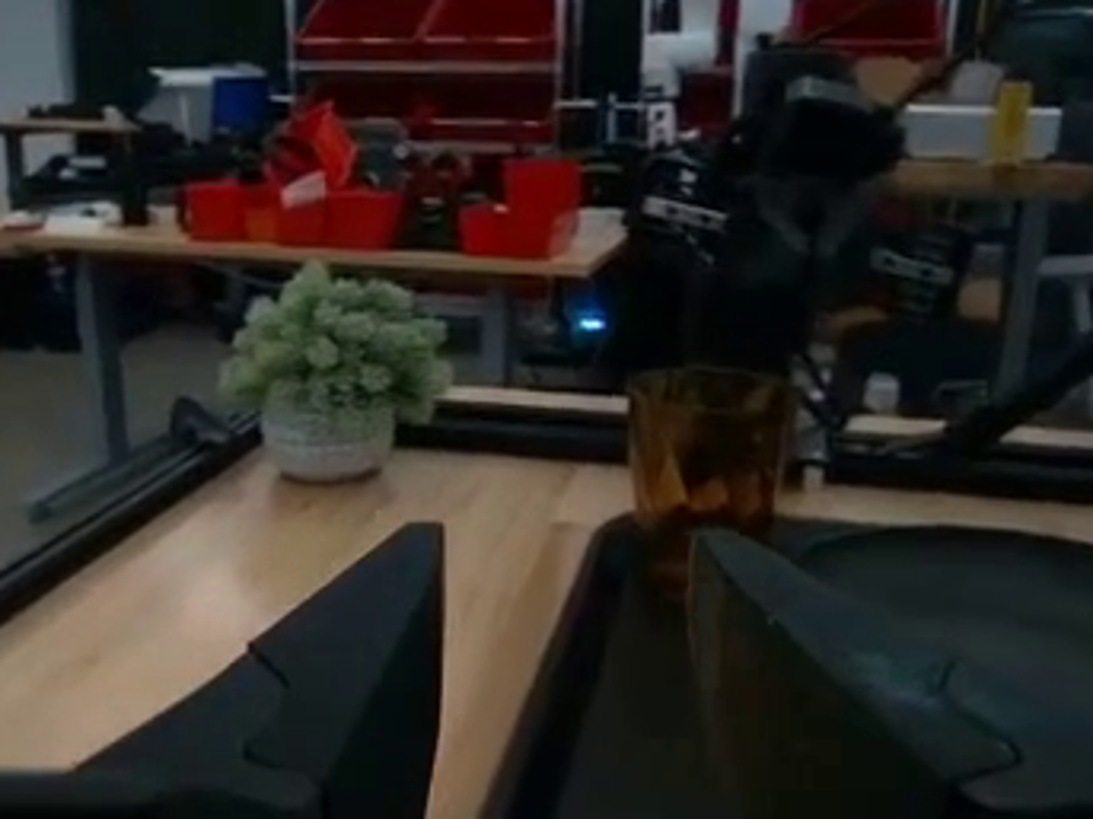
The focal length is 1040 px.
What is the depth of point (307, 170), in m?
2.386
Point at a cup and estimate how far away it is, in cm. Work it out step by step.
Pixel: (709, 415)
Opposite edges: (635, 482), (779, 482)
Size in the image = 779 - 635 = 144 px
Physical size: about 7.8 cm
Distance = focal length * physical size / size in the image = 1040 * 7.8 / 144 = 56.3 cm
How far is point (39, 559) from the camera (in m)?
0.567
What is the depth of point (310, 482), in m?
0.716
